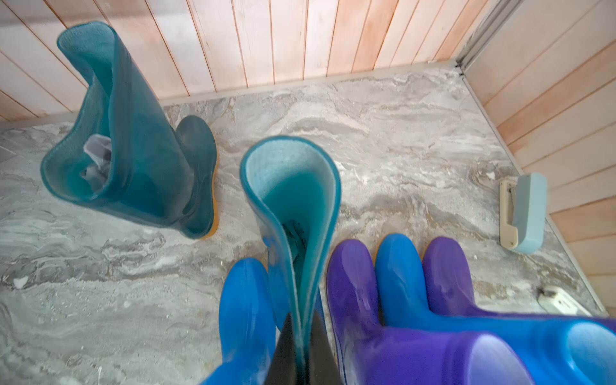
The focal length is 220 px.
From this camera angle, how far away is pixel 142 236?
39.0 centimetres

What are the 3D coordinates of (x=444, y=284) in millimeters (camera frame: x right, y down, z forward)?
(237, 137, 361)

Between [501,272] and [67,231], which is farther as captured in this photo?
[501,272]

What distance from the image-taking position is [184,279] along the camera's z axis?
0.372 metres

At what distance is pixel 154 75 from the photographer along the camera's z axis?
1.477 ft

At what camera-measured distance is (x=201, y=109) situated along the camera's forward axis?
48.3 centimetres

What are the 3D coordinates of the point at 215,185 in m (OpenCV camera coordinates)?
(-0.174, -0.020, 0.430)

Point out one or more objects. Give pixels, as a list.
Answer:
- held teal boot [293, 186]

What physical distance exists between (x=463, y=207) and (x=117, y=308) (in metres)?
0.671

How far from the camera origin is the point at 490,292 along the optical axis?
41.0 centimetres

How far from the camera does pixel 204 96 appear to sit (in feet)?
1.620

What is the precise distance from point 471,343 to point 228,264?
1.141 feet

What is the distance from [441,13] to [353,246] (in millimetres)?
554

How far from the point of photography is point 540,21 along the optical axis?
1.544 ft

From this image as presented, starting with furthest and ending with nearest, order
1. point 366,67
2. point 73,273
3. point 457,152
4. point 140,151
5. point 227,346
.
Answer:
point 366,67
point 457,152
point 73,273
point 227,346
point 140,151

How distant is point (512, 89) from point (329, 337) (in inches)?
27.65

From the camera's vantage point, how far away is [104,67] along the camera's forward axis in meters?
0.192

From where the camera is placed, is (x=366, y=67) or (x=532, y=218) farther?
(x=366, y=67)
